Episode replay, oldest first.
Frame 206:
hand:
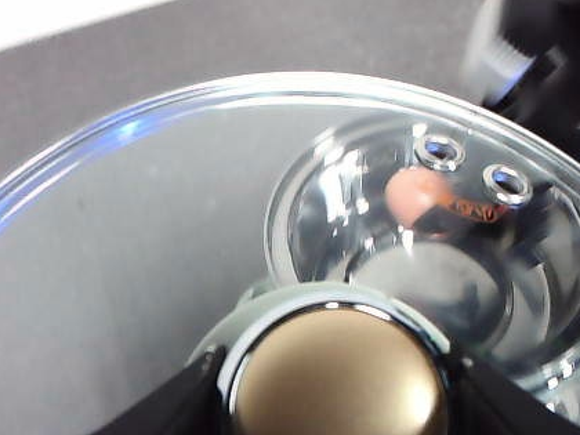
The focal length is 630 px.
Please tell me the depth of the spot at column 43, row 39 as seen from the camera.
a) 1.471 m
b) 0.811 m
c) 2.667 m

b)

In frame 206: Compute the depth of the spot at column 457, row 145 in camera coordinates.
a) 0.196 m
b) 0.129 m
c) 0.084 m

a)

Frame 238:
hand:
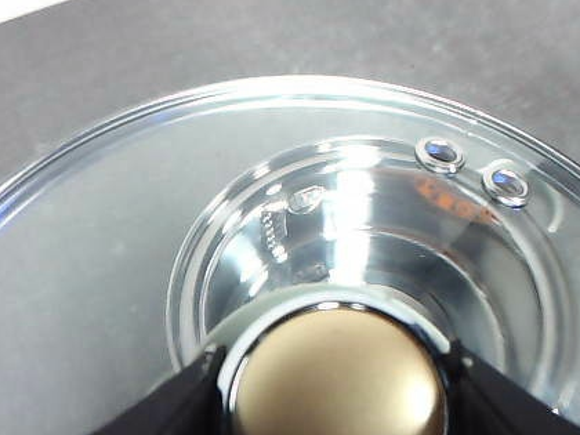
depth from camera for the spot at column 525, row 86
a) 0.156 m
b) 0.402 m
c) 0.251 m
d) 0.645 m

d)

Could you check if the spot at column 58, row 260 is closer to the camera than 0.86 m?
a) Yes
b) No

a)

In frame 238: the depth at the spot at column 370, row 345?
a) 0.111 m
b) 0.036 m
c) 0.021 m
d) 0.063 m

a)

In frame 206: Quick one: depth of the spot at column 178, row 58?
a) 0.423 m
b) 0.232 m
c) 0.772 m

c)

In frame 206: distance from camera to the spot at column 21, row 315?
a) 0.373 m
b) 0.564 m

b)

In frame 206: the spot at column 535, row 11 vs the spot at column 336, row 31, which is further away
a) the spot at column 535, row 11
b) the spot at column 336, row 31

b)

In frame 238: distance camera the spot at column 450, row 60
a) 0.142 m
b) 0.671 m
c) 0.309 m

b)

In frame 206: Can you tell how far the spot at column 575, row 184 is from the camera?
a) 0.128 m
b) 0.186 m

b)

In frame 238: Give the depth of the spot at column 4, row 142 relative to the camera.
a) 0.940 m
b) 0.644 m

b)

